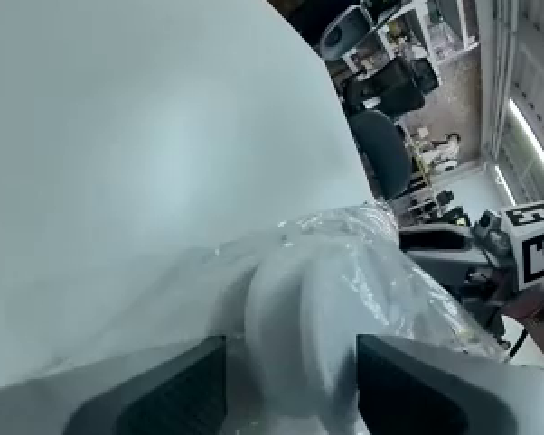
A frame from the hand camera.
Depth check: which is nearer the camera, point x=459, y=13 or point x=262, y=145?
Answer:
The closer one is point x=262, y=145.
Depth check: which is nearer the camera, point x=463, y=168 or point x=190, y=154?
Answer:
The closer one is point x=190, y=154.
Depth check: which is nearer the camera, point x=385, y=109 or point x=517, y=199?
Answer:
The closer one is point x=385, y=109.
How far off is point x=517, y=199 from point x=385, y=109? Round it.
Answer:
roughly 3.9 metres
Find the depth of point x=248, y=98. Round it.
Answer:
Around 0.2 metres.
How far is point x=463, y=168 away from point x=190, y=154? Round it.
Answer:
approx 6.0 metres
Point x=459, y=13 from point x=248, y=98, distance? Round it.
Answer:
About 3.1 metres apart.
